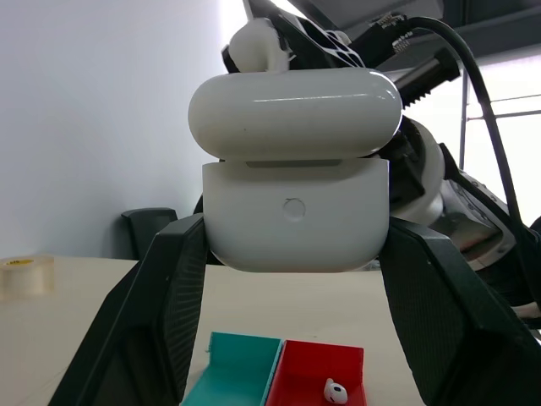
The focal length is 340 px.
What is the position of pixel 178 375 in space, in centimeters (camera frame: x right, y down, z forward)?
(-1.8, 3.5, 6.8)

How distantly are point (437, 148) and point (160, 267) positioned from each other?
0.511 ft

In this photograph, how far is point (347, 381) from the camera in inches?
12.87

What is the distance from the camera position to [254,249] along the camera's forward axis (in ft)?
0.286

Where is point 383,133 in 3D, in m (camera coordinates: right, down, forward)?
(0.025, -0.016, 0.074)

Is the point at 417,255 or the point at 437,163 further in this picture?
the point at 437,163

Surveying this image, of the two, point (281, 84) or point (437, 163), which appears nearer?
point (281, 84)

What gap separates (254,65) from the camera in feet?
0.319

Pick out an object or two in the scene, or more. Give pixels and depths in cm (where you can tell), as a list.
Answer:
- case (296, 216): 8.5 cm
- earbud (258, 46)

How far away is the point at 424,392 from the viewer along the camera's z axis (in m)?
0.069

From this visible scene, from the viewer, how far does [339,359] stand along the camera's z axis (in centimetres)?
32.9

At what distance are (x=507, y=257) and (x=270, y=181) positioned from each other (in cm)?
21.5

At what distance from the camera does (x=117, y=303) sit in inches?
2.48

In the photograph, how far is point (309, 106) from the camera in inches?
2.86

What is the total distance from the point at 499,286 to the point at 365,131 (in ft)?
0.727

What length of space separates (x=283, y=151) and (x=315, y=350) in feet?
0.995

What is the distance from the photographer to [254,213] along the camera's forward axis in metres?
0.086
